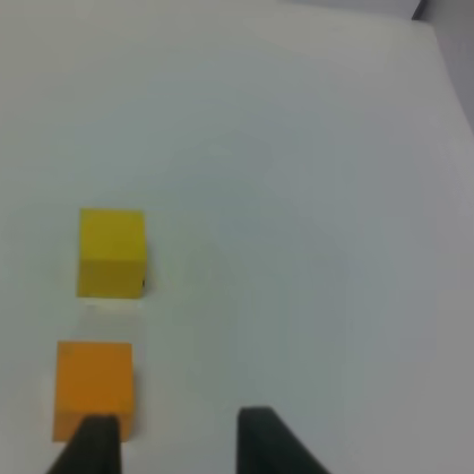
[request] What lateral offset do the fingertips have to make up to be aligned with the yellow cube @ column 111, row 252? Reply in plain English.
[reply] It comes to 0.016 m left.
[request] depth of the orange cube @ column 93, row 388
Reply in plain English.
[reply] The camera is 0.352 m from the orange cube @ column 93, row 388.
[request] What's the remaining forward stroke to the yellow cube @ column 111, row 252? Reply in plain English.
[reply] Something like 0.279 m.
